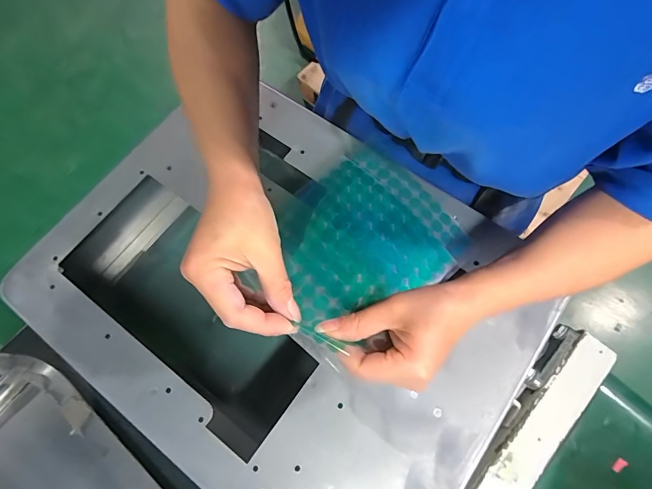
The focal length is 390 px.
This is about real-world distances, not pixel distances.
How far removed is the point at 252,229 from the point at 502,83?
17.7 centimetres

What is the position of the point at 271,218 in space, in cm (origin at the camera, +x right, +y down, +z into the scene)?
(-3.7, -1.8, 26.9)

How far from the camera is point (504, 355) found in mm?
337

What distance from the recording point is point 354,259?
29.9 centimetres

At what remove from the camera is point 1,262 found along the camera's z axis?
138.0 cm

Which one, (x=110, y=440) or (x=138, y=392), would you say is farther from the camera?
(x=110, y=440)

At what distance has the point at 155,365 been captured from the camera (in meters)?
0.364

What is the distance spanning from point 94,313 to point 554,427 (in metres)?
0.502

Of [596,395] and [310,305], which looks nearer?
[310,305]

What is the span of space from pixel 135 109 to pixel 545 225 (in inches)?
68.05

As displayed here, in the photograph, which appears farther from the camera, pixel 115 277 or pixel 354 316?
pixel 115 277

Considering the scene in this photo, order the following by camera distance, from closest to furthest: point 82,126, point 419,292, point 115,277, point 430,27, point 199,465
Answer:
point 430,27
point 419,292
point 199,465
point 115,277
point 82,126

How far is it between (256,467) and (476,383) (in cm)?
20.0

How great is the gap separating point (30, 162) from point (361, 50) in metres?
1.698

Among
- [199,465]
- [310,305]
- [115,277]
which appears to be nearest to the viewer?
[310,305]

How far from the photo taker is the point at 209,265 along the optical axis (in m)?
0.242

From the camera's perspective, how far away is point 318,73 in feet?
4.563

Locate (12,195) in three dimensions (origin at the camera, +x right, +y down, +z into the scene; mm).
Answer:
(-1134, -178, 1467)

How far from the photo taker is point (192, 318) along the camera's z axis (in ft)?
1.708

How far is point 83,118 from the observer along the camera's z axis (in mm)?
1500

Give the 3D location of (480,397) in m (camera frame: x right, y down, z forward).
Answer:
(0.134, 0.132, 0.329)

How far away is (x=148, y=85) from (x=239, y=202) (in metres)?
1.722

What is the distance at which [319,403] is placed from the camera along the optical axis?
33.9cm
